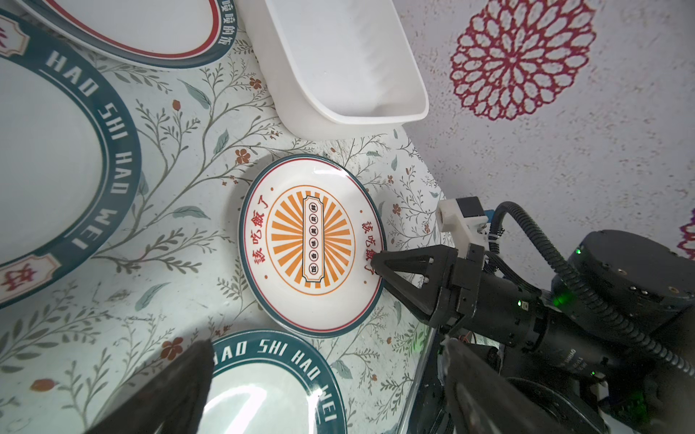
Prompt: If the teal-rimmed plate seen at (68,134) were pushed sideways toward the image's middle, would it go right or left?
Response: Right.

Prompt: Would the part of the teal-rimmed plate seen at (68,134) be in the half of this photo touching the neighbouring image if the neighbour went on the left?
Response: Yes.

